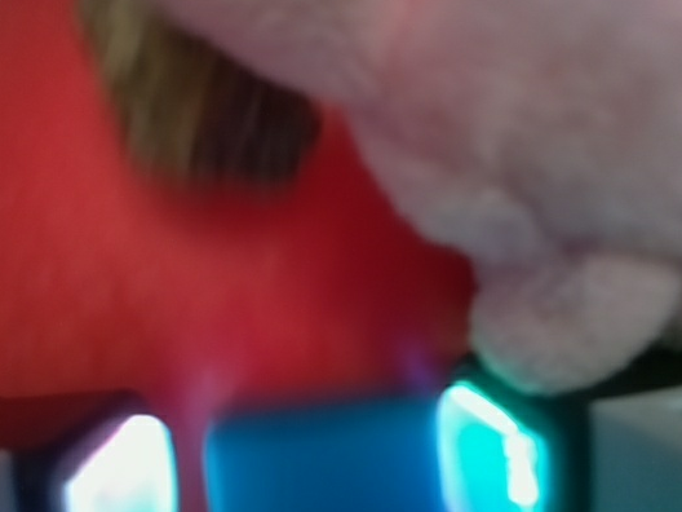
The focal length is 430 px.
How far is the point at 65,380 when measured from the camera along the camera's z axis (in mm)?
64

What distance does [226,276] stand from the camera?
0.215ft

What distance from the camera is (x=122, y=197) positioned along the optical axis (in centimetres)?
6.7

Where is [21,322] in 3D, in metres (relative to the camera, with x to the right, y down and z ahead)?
(-0.054, 0.011, 0.065)

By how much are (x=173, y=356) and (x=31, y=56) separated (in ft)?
0.201

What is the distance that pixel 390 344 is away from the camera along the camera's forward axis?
6.4 centimetres

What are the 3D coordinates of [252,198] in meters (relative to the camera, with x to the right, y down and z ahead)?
(-0.014, -0.009, 0.067)

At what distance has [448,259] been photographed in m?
0.065

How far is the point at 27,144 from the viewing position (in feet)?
0.225

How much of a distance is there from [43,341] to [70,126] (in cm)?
3.7

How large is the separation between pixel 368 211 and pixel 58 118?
56mm

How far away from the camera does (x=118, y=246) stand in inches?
2.62

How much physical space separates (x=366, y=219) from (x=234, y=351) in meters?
0.029

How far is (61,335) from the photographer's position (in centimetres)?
6.5

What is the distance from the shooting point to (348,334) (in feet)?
0.211

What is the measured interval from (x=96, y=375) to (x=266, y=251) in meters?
0.035

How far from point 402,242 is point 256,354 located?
28 millimetres

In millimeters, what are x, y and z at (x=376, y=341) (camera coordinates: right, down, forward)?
(5, 13, 64)
